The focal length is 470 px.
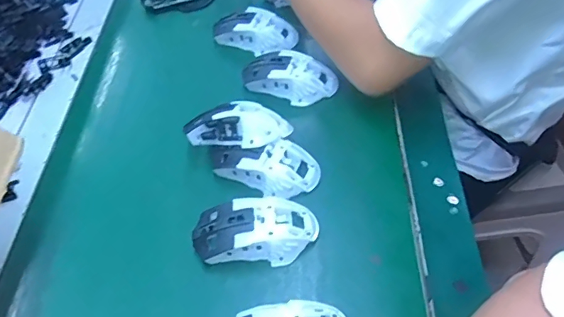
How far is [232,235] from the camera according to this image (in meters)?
0.433

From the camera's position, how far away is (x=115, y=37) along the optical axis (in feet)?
2.220

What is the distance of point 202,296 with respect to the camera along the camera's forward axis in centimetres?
43.7

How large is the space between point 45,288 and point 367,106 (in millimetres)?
399

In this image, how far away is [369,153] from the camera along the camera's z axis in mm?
542

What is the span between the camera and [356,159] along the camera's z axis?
545 mm

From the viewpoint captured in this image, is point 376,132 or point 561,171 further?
point 561,171

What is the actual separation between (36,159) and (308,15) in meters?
0.357

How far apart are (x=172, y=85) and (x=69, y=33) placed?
202mm

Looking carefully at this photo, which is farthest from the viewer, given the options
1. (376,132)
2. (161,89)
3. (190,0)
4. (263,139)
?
(190,0)

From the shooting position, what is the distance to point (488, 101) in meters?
0.548

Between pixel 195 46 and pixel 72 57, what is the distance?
0.571 ft

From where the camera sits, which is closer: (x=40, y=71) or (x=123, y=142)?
(x=123, y=142)

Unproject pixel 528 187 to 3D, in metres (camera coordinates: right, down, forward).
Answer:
(0.420, 0.050, 0.807)

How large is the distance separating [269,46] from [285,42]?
21 millimetres

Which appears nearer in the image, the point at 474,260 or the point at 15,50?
the point at 474,260

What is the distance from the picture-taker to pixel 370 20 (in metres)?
0.478

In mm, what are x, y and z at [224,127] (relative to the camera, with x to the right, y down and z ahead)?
(-60, -33, 496)

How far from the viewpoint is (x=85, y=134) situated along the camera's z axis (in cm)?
57.2

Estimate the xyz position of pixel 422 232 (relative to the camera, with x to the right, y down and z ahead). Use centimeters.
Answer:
(13.5, 7.1, 45.4)

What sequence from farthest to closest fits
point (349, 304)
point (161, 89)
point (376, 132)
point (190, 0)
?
point (190, 0) → point (161, 89) → point (376, 132) → point (349, 304)

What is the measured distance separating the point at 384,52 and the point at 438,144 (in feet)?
0.381

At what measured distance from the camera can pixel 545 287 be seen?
0.319 m
